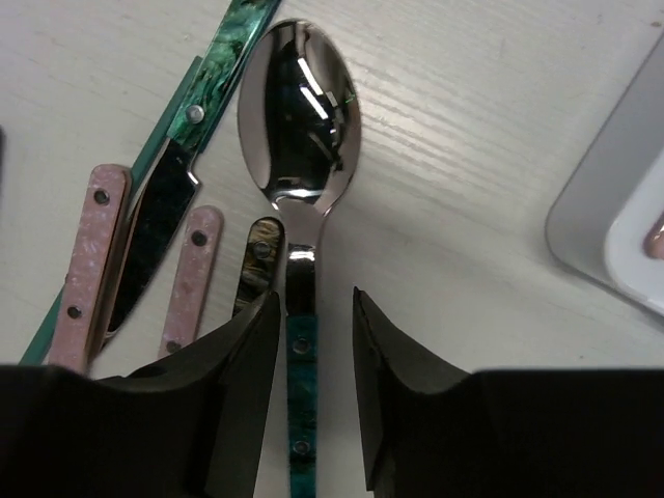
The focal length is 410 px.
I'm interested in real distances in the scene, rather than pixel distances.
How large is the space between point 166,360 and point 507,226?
0.127 m

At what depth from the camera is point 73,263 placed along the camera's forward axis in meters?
0.148

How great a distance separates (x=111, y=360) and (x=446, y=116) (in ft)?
0.542

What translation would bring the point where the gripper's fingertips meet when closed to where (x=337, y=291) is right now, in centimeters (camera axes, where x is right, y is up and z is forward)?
(0.8, 0.2, 1.1)

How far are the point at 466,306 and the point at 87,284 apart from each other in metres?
0.145

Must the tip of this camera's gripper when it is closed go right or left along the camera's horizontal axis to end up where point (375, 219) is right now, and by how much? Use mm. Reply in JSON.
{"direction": "right", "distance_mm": 22}

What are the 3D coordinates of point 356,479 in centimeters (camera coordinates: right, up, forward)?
(1.1, -10.0, 18.0)

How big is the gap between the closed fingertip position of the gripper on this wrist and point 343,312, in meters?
0.018

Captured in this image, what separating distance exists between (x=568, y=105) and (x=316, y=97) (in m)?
0.091

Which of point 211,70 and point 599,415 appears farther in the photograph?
point 211,70

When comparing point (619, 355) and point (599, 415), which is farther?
point (619, 355)

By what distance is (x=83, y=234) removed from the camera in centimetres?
14.5

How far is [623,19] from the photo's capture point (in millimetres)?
137

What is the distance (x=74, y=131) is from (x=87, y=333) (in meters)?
0.076

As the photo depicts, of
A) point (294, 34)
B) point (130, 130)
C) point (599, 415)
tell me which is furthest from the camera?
point (130, 130)

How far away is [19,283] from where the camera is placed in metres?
0.162

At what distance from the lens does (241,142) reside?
13.8 centimetres

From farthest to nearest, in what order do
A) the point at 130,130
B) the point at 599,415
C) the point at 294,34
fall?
the point at 130,130
the point at 294,34
the point at 599,415

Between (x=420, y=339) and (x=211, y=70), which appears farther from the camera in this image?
(x=420, y=339)

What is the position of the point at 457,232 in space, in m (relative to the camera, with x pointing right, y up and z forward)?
(0.048, 0.009, 0.155)

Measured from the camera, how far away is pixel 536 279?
0.158 m

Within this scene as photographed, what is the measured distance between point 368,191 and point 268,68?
54 mm

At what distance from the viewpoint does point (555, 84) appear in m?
0.142

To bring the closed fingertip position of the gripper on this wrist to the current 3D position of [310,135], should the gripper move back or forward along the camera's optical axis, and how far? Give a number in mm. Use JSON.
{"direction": "back", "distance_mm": 18}

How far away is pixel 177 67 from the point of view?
143 millimetres

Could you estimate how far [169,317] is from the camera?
0.523 ft

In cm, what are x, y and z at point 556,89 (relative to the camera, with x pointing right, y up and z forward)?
(8.0, 5.9, 14.3)
